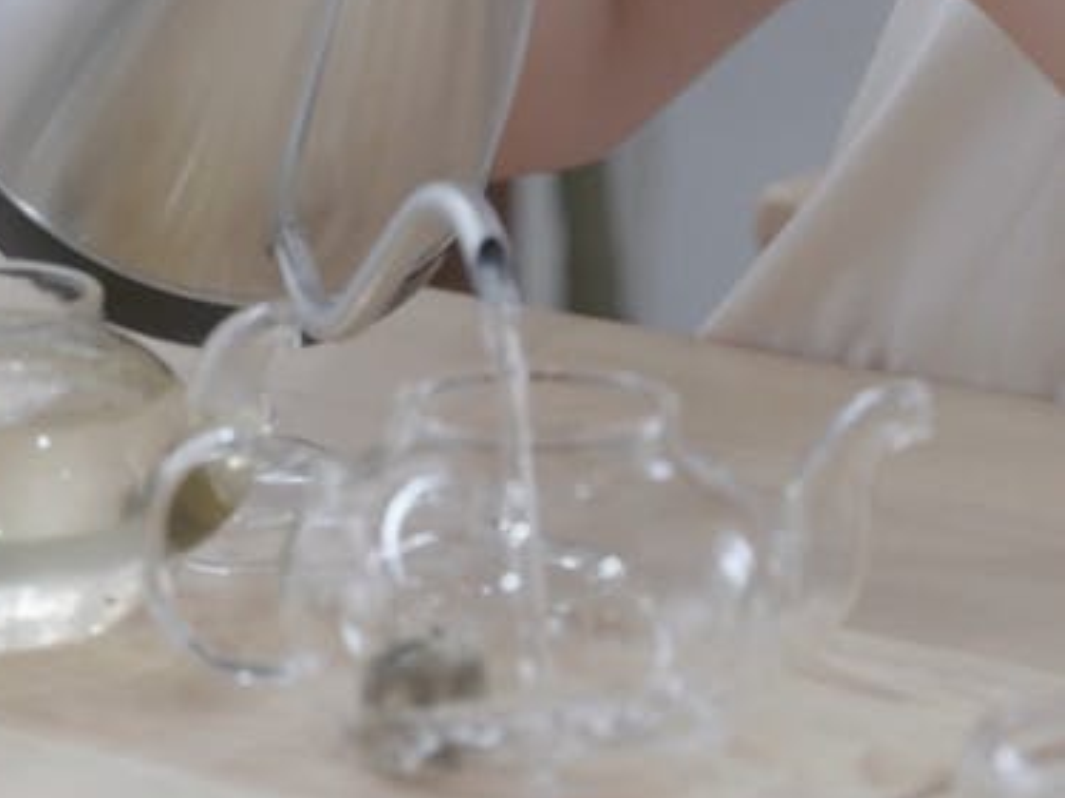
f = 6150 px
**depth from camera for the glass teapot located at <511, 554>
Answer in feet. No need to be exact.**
The camera sees the glass teapot located at <511, 554> at a depth of 5 ft.

